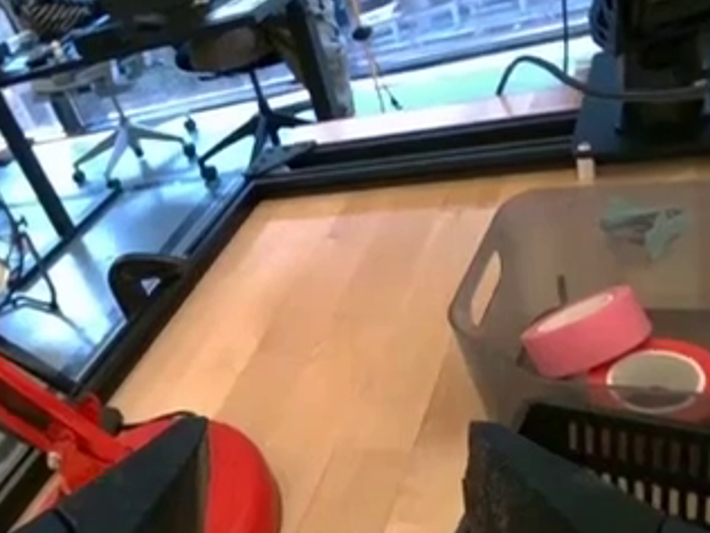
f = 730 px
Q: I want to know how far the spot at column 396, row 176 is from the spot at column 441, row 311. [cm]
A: Roughly 21.3 centimetres.
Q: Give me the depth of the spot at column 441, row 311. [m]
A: Roughly 0.510 metres.
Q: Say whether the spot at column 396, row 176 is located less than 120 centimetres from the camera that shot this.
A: Yes.
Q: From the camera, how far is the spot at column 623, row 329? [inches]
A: Roughly 15.1 inches.
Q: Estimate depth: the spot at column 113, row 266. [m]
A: Roughly 0.634 metres.
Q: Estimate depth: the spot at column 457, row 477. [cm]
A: Roughly 38.3 centimetres.
